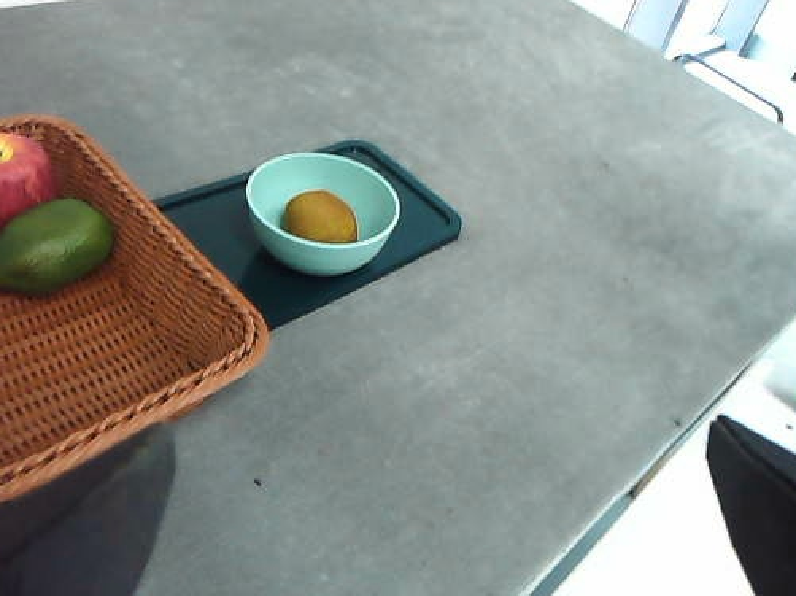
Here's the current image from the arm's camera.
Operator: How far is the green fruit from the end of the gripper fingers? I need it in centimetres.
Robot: 43.1 cm
